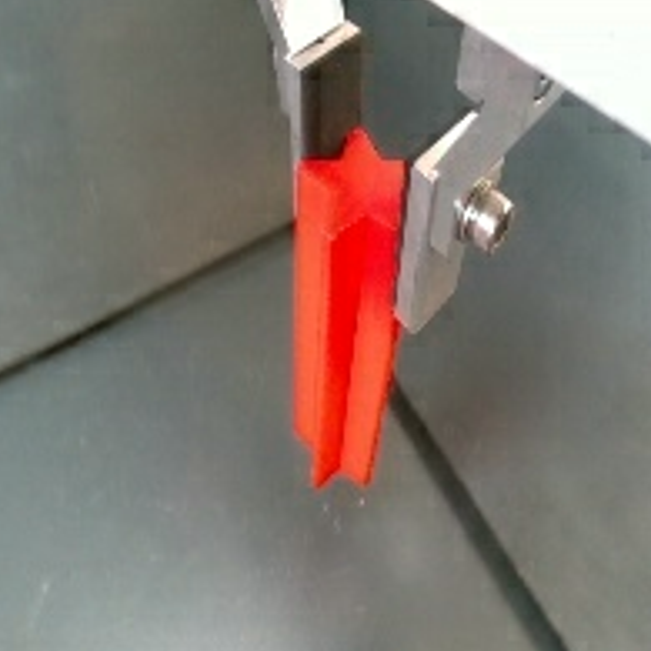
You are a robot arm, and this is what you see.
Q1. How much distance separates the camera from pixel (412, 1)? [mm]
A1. ~285 mm

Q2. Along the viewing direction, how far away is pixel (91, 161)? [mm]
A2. ~269 mm

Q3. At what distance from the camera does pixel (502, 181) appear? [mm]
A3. ~247 mm

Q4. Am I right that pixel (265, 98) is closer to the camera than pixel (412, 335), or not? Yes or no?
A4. no

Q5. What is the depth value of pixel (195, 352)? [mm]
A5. ~280 mm

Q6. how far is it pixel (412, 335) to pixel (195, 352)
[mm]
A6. ~114 mm

